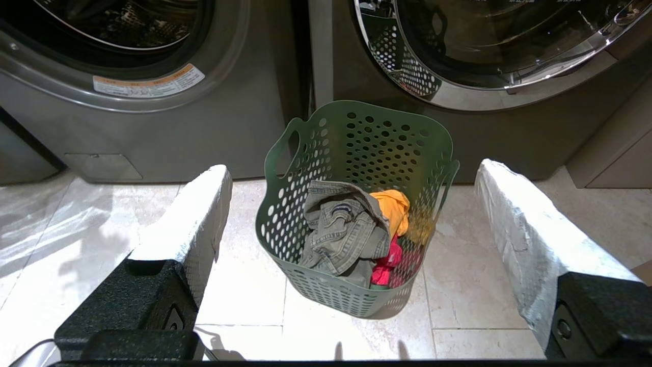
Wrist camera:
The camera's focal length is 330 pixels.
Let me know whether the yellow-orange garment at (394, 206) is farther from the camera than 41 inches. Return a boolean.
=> False
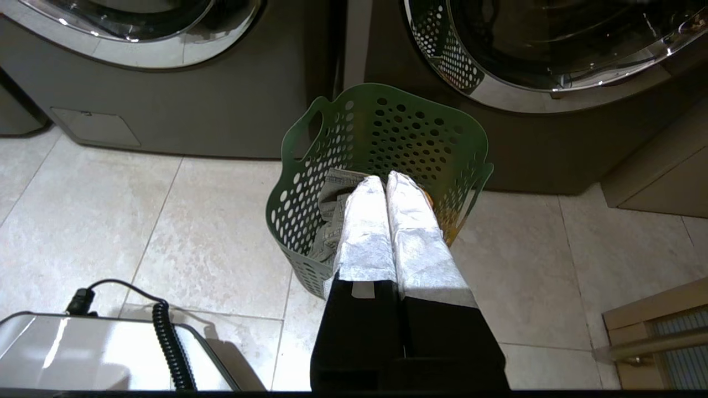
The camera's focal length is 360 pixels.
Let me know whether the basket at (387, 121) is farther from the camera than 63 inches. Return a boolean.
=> False
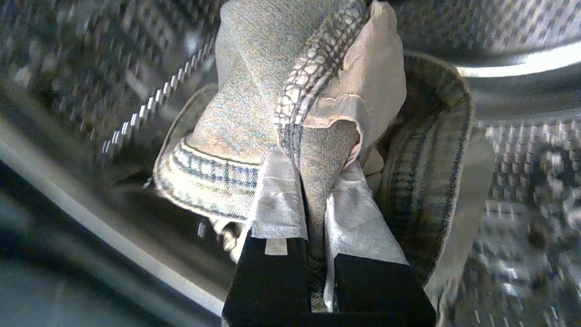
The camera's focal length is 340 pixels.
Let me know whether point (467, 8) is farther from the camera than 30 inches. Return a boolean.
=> False
